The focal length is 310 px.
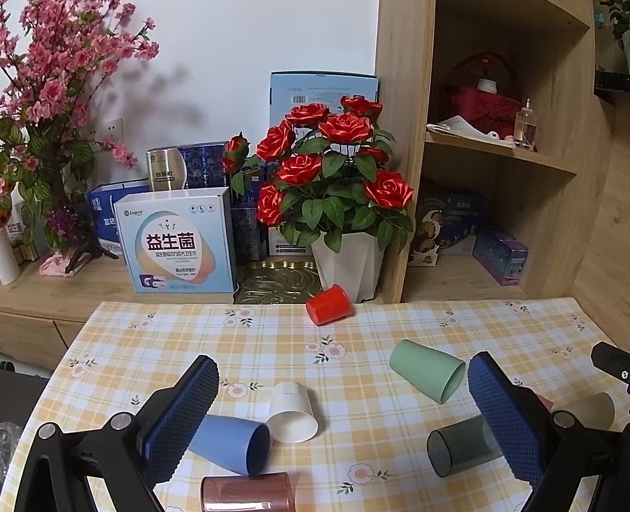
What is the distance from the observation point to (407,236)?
51.7 centimetres

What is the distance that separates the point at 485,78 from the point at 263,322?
80.8 centimetres

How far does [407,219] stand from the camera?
20.81 inches

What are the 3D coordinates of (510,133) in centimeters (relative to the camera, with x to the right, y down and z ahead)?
(48.7, -31.9, 62.4)

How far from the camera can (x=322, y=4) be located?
0.64 meters

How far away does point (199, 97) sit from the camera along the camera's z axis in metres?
0.75

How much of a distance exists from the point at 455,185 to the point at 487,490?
826 mm

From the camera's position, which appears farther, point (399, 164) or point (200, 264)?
point (200, 264)

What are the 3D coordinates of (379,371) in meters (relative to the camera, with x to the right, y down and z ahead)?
(0.102, 0.185, 0.462)

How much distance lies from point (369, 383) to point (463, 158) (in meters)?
0.72

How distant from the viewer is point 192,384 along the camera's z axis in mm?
89

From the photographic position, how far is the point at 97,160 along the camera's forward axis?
80.7cm

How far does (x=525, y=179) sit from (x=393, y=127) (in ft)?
1.42

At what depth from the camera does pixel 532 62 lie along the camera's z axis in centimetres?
56.8

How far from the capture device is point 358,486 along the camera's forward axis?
0.29 meters

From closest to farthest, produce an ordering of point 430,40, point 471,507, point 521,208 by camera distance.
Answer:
point 471,507, point 430,40, point 521,208

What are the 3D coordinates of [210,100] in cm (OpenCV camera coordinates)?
(-30.4, -43.9, 76.0)

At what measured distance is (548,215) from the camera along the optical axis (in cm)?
61.2

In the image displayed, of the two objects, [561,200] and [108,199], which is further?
[108,199]

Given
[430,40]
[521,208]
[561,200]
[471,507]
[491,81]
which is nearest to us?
[471,507]

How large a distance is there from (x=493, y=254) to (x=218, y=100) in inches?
35.34

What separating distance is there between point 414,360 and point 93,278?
87.6cm

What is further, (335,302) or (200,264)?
(200,264)
